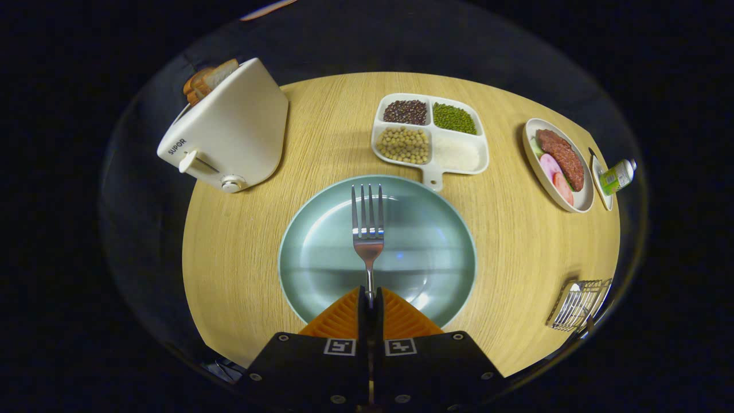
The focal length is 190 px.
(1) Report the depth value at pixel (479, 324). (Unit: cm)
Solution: Depth: 17.4 centimetres.
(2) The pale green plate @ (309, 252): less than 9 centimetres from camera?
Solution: Nope
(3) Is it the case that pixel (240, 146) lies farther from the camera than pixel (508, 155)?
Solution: Nope
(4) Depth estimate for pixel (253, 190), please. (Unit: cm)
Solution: Its depth is about 25.9 centimetres.
